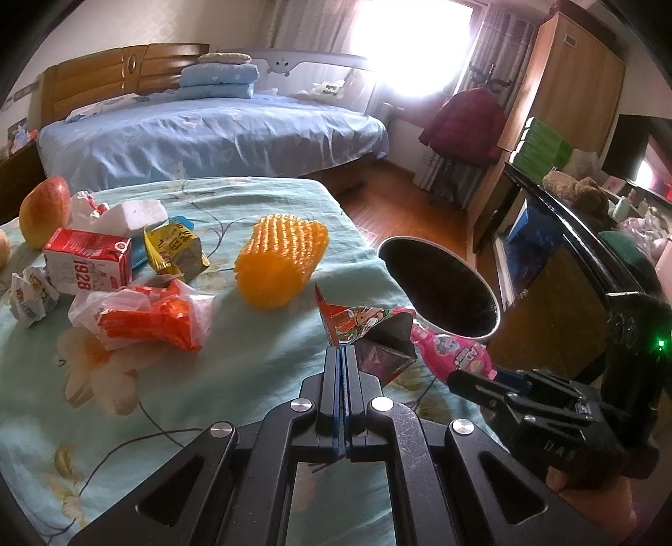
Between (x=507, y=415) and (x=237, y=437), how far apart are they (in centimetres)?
12.6

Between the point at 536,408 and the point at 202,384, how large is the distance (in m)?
0.202

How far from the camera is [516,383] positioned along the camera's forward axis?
0.501ft

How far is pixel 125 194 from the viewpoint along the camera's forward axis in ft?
0.862

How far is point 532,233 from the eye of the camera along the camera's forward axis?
693 mm

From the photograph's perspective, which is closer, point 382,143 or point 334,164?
point 334,164

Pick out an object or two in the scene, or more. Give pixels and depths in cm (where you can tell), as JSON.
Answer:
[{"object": "grey trash bin", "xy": [441, 290], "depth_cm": 42.5}, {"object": "bed", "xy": [210, 135], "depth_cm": 46.7}, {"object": "yellow wrapper", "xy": [174, 248], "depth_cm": 17.2}, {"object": "red carton", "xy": [86, 261]}, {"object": "orange foam net", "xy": [282, 261]}, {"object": "orange bag", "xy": [147, 315], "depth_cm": 12.8}]

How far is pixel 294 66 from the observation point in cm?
147.2

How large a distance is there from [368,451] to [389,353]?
7.1 centimetres

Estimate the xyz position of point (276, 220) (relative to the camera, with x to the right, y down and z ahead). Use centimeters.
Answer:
(-5.2, -5.5, 20.2)

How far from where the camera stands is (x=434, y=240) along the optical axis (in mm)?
1489

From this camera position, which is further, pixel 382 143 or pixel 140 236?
pixel 382 143

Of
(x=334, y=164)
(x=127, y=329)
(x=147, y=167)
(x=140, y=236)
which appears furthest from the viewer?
(x=334, y=164)

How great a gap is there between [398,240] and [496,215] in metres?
0.954

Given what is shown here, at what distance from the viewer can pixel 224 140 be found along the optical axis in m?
0.498

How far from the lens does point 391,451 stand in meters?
0.061

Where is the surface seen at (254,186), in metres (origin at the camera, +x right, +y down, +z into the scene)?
(-0.124, -0.147, 0.344)

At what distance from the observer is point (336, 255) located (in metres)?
0.277
